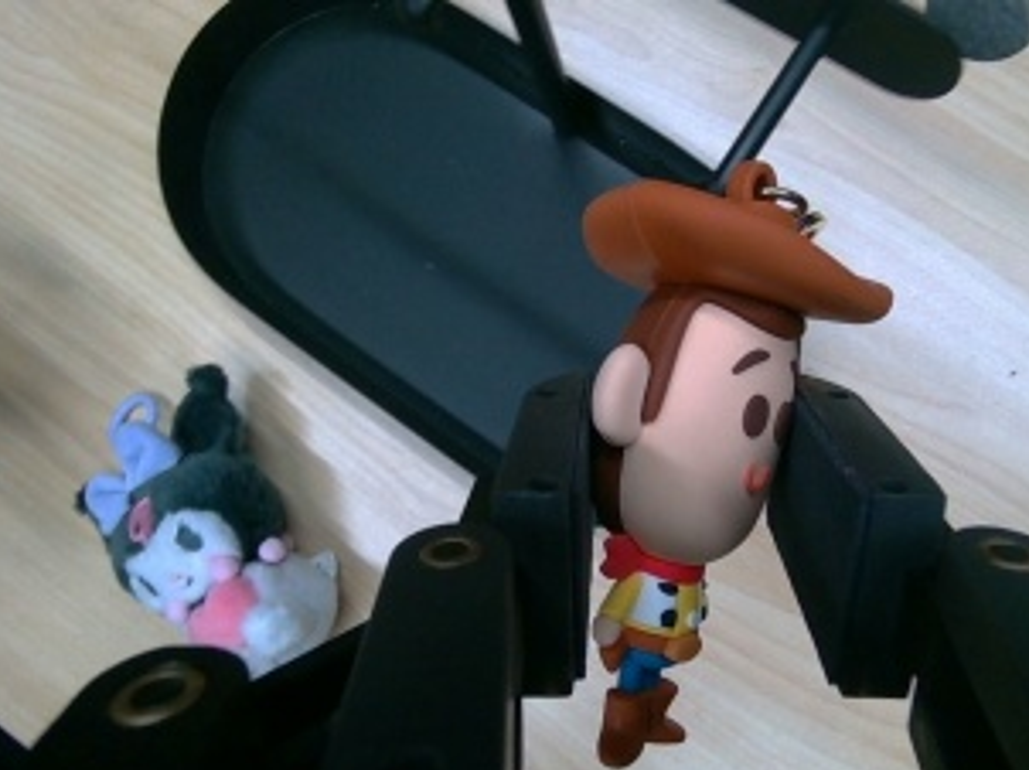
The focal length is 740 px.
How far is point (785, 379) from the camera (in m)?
0.095
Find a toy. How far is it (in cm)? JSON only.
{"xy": [189, 509], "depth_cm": 28.5}
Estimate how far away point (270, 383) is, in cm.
33.7
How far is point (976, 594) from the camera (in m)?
0.065
